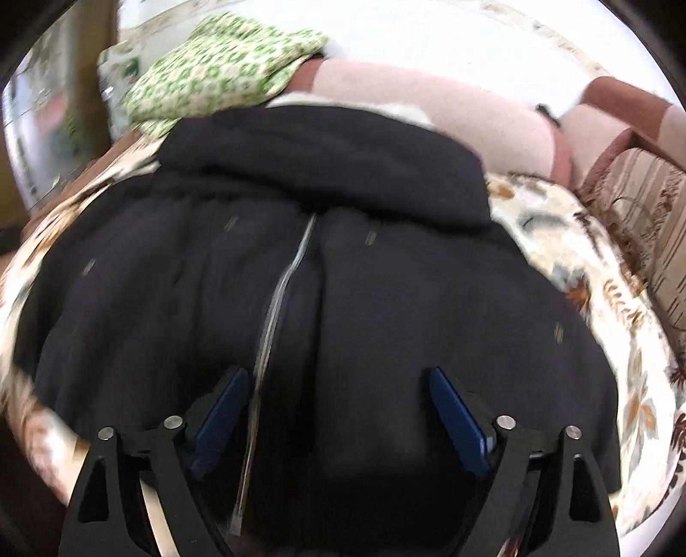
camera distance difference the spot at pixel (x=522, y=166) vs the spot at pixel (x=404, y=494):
40.1 cm
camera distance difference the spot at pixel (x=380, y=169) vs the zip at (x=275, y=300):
8.4 cm
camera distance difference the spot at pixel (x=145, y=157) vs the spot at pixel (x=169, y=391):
31.5 cm
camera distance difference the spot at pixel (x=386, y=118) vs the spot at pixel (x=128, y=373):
13.8 cm
